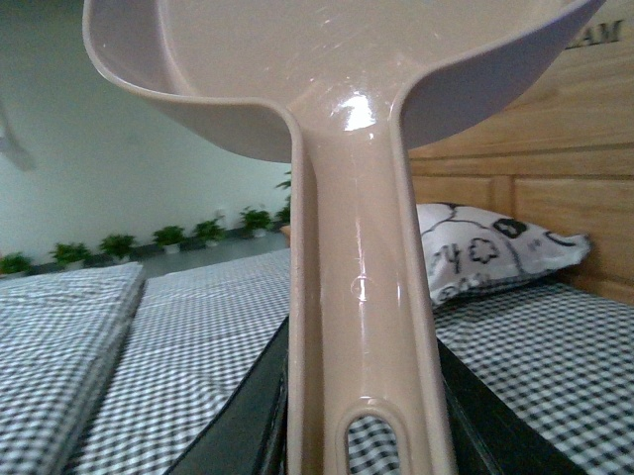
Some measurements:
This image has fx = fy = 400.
Estimate the camera's range to pixel [414, 384]. I need it in inches. -> Somewhere near 3.0 inches.
Can you see whether pixel [301, 435] or pixel [333, 223] is farther from the camera? -> Pixel [333, 223] lies farther out.
What's the distance from my viewpoint to the dustpan seen at [347, 197]? I need it in inches. -> The camera is 4.0 inches from the dustpan seen at [347, 197].
Please verify whether the lens is less than 6.8 inches from pixel [325, 390]. True or false? -> True
What distance is there between pixel [333, 223] and the dustpan seen at [347, 197]? I need it in inches. -> About 0.3 inches.
So how far away from us is pixel [398, 262] in this picture? I need it in inches. -> 3.5 inches, roughly.
distance from camera to pixel [229, 411]? I need it in inches. -> 2.6 inches or so.
